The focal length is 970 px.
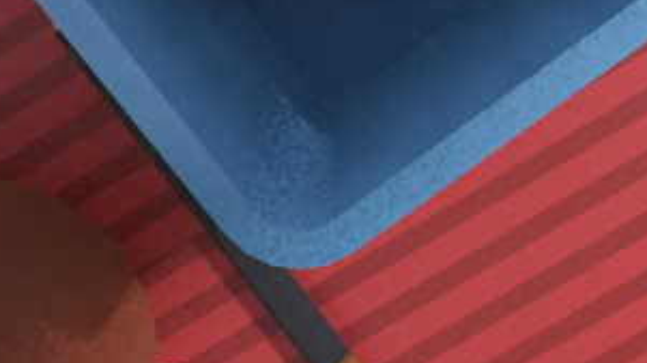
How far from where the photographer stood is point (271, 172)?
0.12 m

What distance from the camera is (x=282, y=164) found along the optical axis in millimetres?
126

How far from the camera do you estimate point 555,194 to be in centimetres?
18.9

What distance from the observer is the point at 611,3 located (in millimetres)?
102

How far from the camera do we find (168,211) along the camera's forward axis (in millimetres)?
194

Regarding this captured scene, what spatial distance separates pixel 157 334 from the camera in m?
0.20

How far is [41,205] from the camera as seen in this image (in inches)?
7.42

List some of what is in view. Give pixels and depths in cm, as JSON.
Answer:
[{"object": "bin", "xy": [295, 63], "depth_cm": 18.2}, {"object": "pencil", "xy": [263, 280], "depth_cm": 18.8}]

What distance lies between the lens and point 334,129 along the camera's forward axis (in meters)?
0.15
